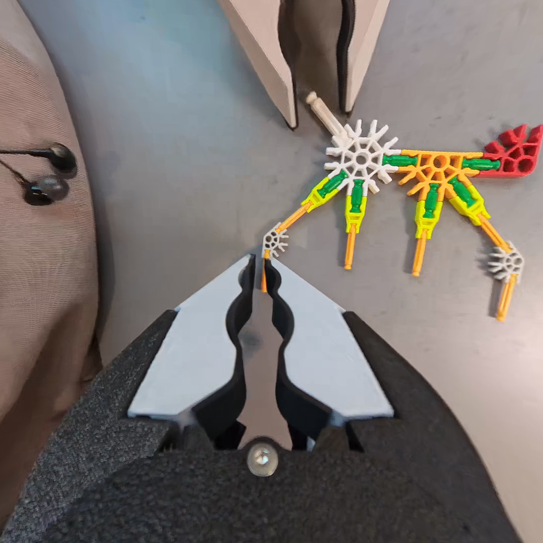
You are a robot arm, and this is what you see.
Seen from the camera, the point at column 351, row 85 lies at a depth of 5 inches.
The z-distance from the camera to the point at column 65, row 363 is 6 inches.
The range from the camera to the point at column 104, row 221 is 7 inches.
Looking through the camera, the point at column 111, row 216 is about 7 inches away.
